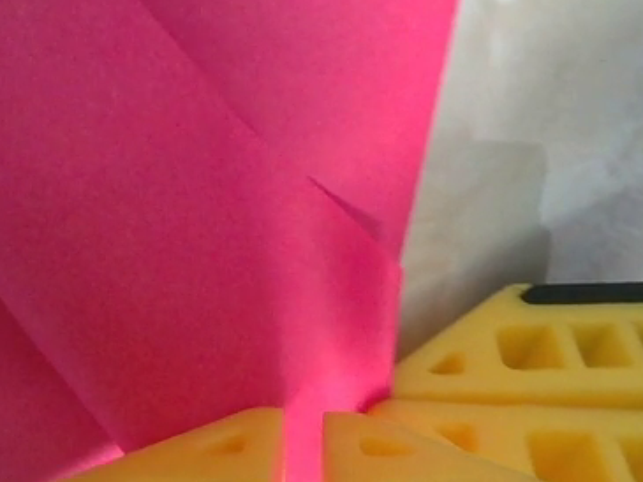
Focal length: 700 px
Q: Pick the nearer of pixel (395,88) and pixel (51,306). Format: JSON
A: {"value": "pixel (51,306)"}
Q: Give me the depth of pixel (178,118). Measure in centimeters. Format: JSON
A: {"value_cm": 7.3}
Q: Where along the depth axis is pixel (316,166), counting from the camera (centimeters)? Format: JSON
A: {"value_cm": 9.3}
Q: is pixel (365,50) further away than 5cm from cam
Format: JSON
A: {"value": true}
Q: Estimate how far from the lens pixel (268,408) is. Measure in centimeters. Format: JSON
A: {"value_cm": 9.0}
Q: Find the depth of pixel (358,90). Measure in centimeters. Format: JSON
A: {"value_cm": 9.2}
